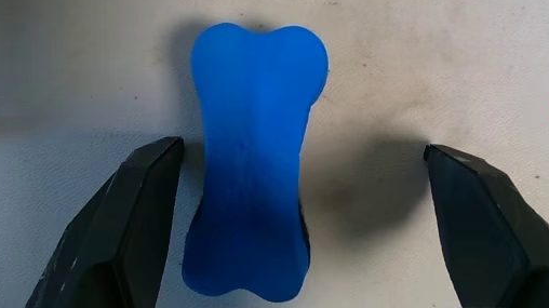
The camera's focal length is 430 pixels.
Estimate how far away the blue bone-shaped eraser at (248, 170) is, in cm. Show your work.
True span ≈ 7.4 cm
Edge pixels: (237, 288), (262, 31)
Span in the image = sqrt((262 - 237)^2 + (288 - 31)^2) = 258 px
Distance from the camera = focal length * true span / span in the image = 430 * 7.4 / 258 = 12.3 cm
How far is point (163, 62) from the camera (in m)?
0.131
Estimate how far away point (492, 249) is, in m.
0.089
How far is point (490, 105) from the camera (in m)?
0.134
